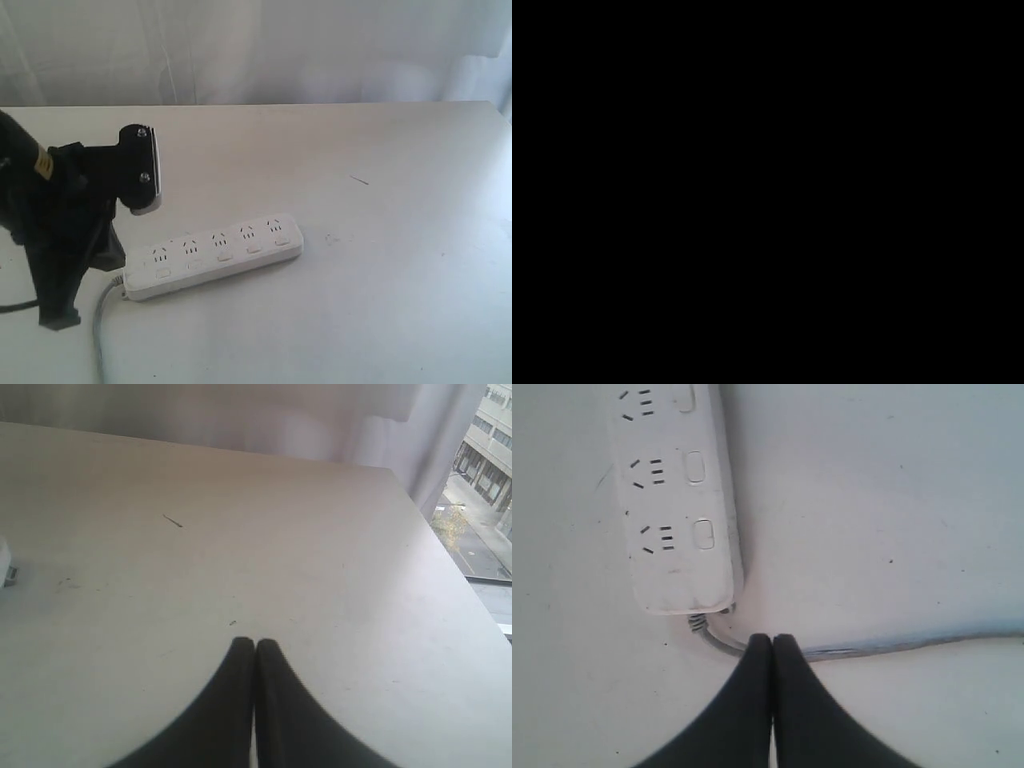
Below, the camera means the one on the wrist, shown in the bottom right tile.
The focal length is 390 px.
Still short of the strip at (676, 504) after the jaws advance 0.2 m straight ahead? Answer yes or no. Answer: No.
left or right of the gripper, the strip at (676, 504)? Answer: Pretty sure it's left.
